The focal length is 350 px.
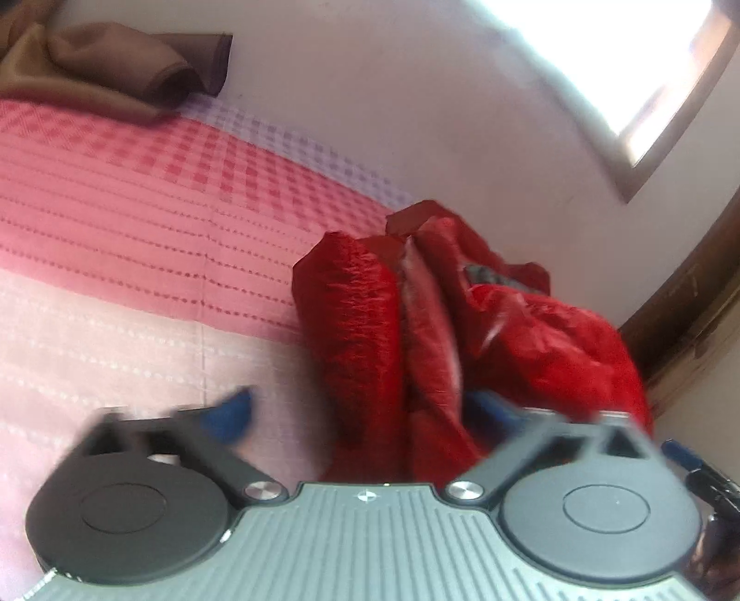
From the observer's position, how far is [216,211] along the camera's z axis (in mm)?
249

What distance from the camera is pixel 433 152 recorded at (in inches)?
20.62

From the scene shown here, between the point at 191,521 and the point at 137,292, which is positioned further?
the point at 137,292

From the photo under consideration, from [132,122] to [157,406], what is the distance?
29.9cm

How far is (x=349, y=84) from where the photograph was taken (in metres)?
0.434

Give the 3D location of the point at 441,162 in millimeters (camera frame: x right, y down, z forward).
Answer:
(121, -258, 537)

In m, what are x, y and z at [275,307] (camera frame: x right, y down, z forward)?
(-0.060, -0.006, 0.221)

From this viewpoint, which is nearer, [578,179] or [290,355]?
[290,355]

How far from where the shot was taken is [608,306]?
0.907 m

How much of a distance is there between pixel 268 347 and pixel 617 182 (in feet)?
2.628

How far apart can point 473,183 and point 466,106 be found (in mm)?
142

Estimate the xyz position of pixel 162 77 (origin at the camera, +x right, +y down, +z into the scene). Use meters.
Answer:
(-0.216, -0.249, 0.253)

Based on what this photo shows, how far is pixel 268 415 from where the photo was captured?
0.166 metres

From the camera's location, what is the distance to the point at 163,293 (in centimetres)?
17.2

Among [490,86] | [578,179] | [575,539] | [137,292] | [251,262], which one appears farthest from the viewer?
[578,179]

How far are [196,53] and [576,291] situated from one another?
3.069 feet

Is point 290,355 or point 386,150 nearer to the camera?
point 290,355

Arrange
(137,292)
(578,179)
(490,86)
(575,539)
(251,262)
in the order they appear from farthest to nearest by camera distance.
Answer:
(578,179) > (490,86) > (251,262) > (137,292) > (575,539)

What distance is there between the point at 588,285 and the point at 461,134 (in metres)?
0.572

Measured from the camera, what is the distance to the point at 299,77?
0.415 metres

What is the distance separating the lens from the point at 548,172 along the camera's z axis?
0.565 m

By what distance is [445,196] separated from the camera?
57.9cm

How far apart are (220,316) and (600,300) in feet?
3.383
